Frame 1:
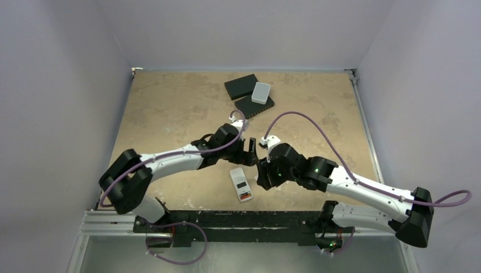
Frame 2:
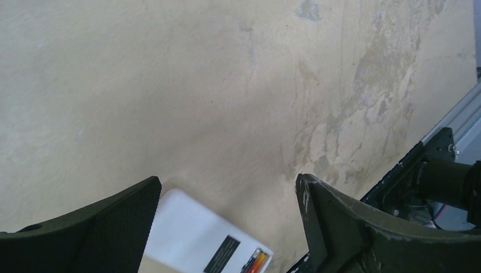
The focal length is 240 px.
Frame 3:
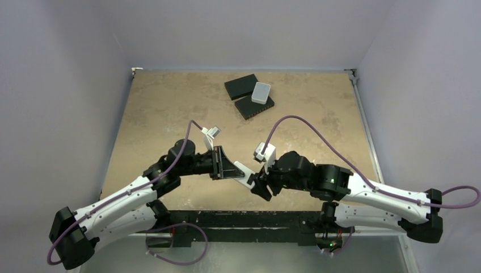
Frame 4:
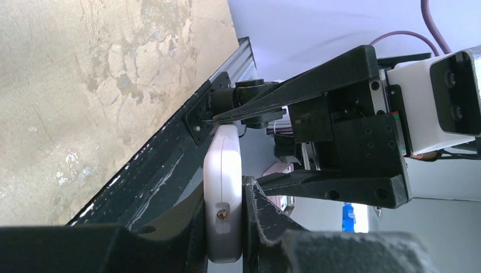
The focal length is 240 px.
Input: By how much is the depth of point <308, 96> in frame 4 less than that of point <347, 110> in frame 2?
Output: 120 mm.
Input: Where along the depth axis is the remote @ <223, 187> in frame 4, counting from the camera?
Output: Approx. 100 mm.
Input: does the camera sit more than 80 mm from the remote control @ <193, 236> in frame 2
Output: Yes.
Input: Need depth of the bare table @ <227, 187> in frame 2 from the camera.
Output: Approx. 227 mm.
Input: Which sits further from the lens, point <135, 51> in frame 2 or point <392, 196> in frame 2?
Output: Point <392, 196> in frame 2.
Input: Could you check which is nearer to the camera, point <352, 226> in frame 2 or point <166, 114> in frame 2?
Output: Point <352, 226> in frame 2.
